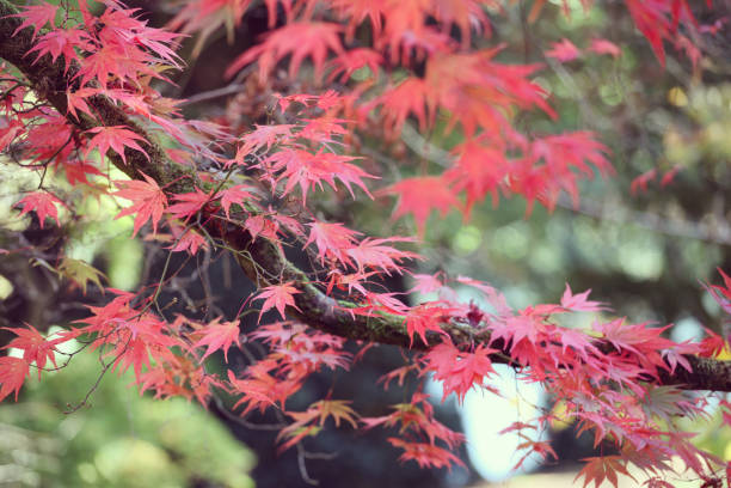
Can you tell whether the pink maple leaf near (41,206) is broader than 1.8 cm? Reply YES or NO. YES
How far away does the small red leaflet near (142,201) sit from the point where this was shot? Roughly 69.1 cm from the viewpoint.
Does the small red leaflet near (142,201) surpass 10 cm in width? Reply YES or NO. NO
